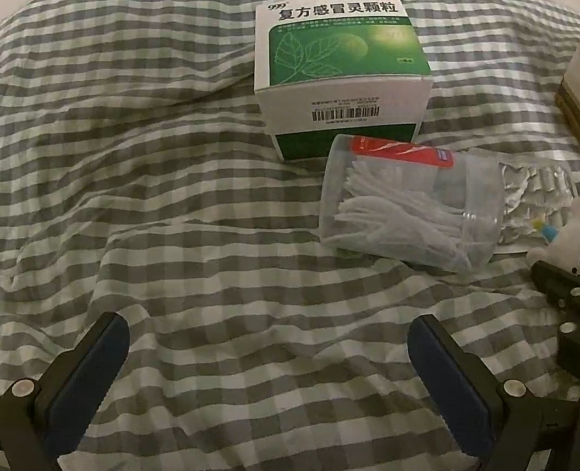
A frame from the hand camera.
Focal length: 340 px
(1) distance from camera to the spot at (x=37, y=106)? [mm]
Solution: 187 millimetres.
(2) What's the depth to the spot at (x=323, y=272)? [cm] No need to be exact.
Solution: 16 centimetres.
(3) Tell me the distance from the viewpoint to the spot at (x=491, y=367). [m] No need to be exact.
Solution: 0.11 metres.
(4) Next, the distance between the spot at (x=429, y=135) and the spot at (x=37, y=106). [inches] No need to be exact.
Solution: 11 inches.
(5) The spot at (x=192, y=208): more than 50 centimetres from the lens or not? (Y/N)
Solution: N.
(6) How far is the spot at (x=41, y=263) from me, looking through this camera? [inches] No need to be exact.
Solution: 6 inches.
